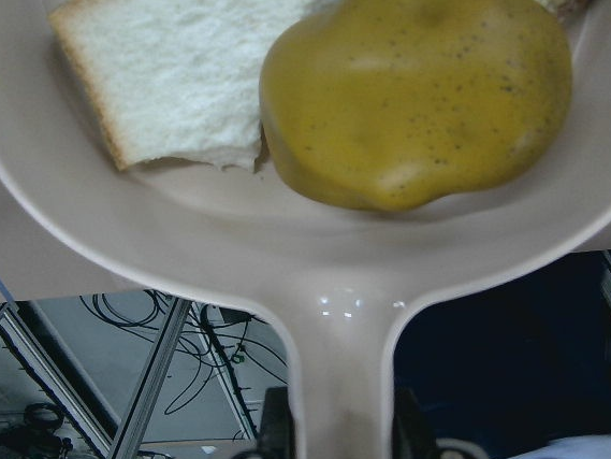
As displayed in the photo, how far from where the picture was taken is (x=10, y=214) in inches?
18.87

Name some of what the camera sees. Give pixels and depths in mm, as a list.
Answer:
- cream dustpan [321,260]: 176 mm
- yellow-green fruit [417,89]: 147 mm
- bread slice [170,67]: 190 mm

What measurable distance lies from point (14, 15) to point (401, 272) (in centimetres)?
16.1

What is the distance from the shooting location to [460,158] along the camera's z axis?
0.489 feet

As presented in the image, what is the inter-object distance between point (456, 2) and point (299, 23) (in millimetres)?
56

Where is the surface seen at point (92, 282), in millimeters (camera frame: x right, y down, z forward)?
(-226, 56, 529)

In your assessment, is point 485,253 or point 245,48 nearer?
point 485,253

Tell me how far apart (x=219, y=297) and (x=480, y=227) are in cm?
9.3

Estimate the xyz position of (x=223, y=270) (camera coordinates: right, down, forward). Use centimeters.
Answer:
(-2.8, 1.4, 16.9)

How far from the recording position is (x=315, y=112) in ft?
0.516

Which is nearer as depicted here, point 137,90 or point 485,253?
point 485,253

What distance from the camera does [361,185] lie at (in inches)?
6.26

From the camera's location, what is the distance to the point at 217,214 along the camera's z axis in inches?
7.98

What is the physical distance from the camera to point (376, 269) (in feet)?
0.543

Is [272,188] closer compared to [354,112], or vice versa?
[354,112]

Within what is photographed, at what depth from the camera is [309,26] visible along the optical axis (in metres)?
0.168

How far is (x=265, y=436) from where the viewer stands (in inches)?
4.99

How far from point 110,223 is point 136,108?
5.0 centimetres
